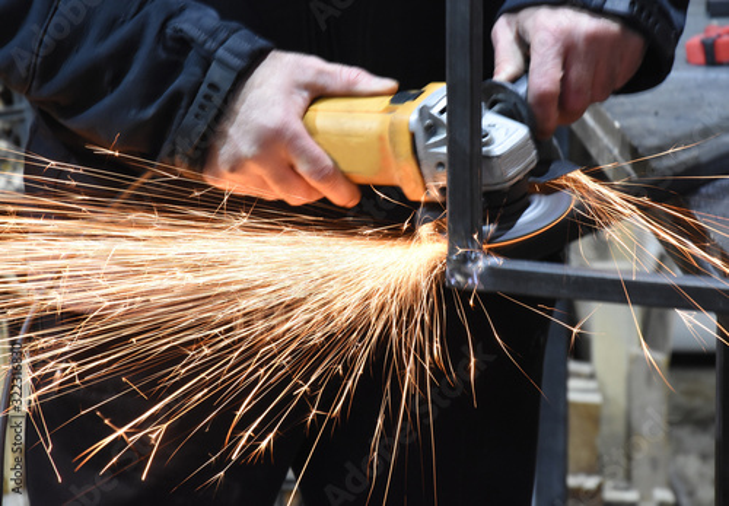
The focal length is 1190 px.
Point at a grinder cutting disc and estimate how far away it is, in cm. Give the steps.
Position in the image: (529, 219)
Opposite edges: (486, 241), (573, 199)
Span in the image = sqrt((573 - 486)^2 + (241 - 199)^2) = 97 px
Real span ≈ 6.9 cm
Distance from the camera = focal length * real span / span in the image = 1190 * 6.9 / 97 = 84.6 cm
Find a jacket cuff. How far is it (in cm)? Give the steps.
Position in the image: (213, 98)
Opposite edges: (175, 164), (251, 34)
Span in the image = sqrt((251 - 175)^2 + (164 - 34)^2) = 151 px
Real span ≈ 10.7 cm
Distance from the camera = focal length * real span / span in the image = 1190 * 10.7 / 151 = 84.3 cm
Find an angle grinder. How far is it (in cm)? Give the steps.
Position in the image: (423, 155)
Opposite edges: (306, 114), (572, 196)
Span in the image = sqrt((572 - 306)^2 + (196 - 114)^2) = 278 px
Real span ≈ 19.2 cm
Distance from the camera = focal length * real span / span in the image = 1190 * 19.2 / 278 = 82.2 cm
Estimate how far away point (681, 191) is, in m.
0.959
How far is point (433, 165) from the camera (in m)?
0.800
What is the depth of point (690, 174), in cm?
97.9
